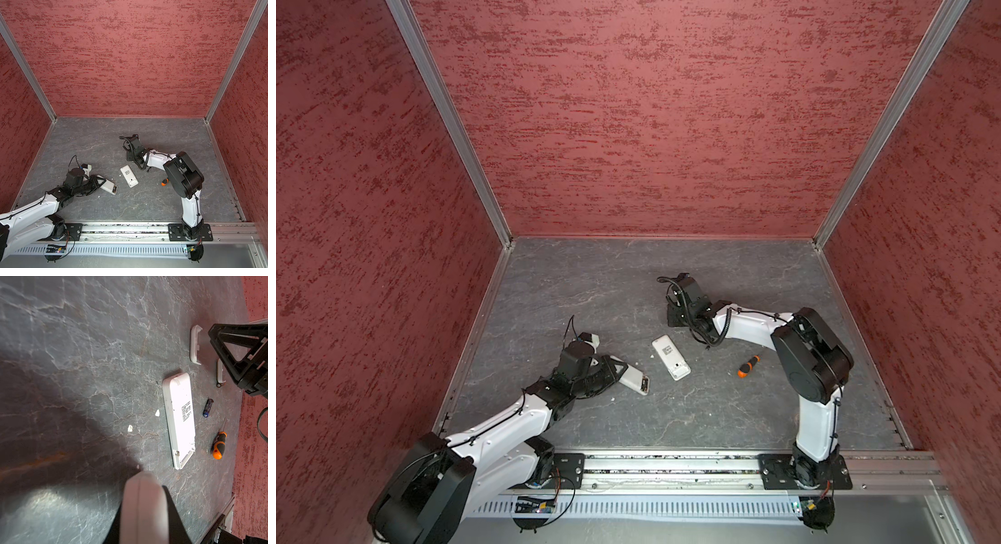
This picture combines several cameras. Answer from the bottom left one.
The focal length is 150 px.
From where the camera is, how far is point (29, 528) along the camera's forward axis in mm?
100

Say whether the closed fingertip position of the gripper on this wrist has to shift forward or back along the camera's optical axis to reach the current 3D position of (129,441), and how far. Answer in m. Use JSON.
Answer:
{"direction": "forward", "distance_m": 0.063}

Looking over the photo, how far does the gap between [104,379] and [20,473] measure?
81 mm

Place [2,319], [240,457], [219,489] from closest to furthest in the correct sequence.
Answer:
1. [2,319]
2. [219,489]
3. [240,457]

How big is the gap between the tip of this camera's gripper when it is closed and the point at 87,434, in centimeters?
6.1

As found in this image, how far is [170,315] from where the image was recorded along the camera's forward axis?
194 millimetres

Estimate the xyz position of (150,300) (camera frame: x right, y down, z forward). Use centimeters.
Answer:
(1.9, -11.2, 16.4)

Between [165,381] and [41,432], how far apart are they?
0.455 feet

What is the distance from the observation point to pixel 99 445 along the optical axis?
0.432ft

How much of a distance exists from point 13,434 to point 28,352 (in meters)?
0.045

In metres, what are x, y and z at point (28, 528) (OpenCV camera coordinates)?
(-0.065, 0.068, 0.100)

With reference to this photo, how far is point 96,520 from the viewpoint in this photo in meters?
0.134

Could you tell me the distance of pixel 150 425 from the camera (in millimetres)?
179

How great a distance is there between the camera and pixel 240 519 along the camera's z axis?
2.013 feet

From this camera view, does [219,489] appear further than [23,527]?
Yes

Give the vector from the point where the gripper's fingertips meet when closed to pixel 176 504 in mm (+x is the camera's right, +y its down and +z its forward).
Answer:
(64, 94, 149)

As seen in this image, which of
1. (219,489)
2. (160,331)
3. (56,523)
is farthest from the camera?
(219,489)

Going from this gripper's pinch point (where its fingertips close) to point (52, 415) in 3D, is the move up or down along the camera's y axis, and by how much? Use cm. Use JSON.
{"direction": "up", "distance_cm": 4.7}

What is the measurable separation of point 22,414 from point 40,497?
52mm

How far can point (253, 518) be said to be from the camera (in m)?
0.583

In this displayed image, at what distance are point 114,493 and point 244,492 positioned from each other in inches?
28.85

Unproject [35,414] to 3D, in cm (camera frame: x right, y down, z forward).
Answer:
(-6.0, 0.3, 9.8)

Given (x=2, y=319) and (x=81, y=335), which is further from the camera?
(x=81, y=335)

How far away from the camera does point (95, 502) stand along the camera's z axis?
0.435ft

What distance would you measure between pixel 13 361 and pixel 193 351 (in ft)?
0.753

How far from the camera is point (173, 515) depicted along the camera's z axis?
70 millimetres
